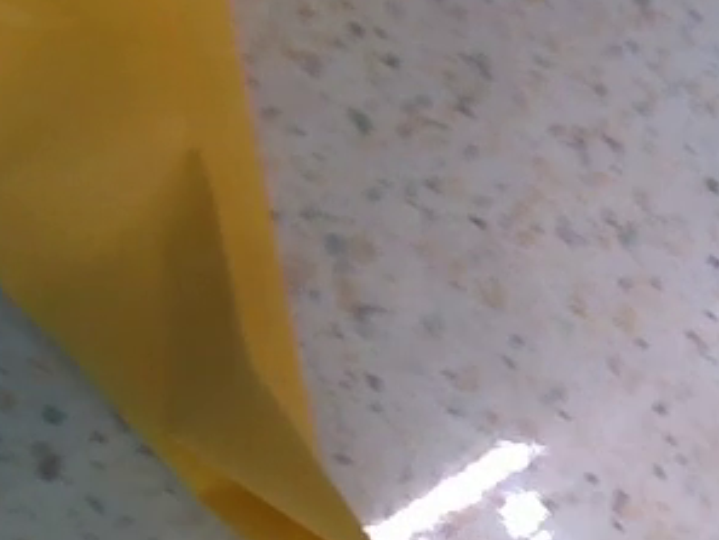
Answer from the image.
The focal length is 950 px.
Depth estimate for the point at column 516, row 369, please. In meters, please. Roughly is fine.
0.13 meters or so.

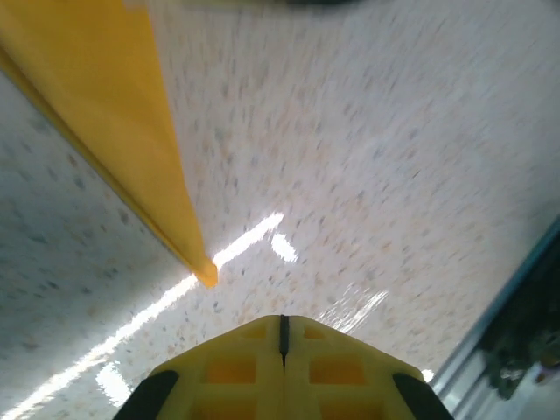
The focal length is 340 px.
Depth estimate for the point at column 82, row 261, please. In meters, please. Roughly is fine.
0.10 meters or so.

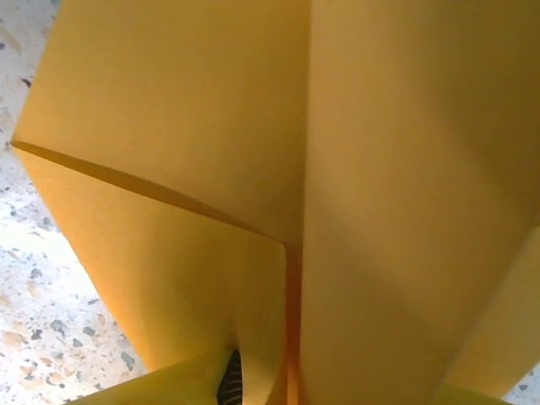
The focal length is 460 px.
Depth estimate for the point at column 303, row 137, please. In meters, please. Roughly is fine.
0.07 meters or so.

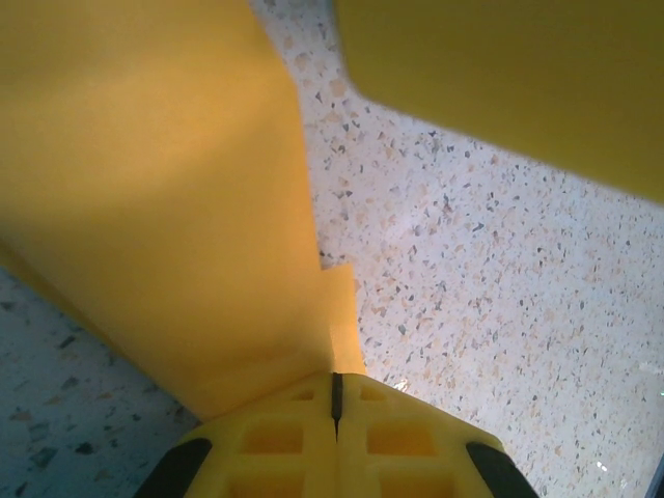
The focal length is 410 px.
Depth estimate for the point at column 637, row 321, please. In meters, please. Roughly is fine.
0.21 meters or so.

